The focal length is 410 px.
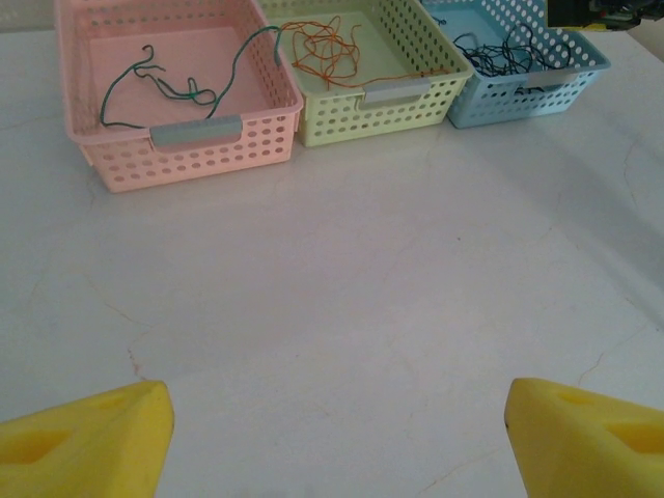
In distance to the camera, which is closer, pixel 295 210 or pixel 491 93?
pixel 295 210

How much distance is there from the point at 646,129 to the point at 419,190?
0.398 metres

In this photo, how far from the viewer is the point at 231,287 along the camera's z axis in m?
0.372

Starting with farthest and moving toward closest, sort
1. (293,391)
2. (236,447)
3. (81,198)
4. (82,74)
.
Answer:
(82,74) → (81,198) → (293,391) → (236,447)

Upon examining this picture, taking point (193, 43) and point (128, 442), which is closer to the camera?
point (128, 442)

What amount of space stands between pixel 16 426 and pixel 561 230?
506 millimetres

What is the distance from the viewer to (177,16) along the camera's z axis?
53.9cm

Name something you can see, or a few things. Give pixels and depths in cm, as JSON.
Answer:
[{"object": "pink basket", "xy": [208, 165], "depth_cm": 41.6}, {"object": "blue basket", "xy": [519, 100], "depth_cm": 52.0}, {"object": "yellow-green basket", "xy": [343, 119], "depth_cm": 45.1}]

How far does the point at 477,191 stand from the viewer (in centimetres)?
47.8

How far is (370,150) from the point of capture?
19.28 inches

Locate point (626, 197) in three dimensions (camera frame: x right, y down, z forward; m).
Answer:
(0.369, -0.064, 0.507)

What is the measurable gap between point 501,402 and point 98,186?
0.435 meters

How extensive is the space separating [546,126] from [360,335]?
41.8 centimetres

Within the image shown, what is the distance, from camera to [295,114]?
399 mm

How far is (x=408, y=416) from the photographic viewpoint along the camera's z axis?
1.091ft

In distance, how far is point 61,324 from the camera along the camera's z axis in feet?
1.096

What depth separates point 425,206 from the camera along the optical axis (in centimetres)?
45.4

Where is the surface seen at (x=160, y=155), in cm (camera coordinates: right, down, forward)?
(-16.1, -8.7, 38.0)
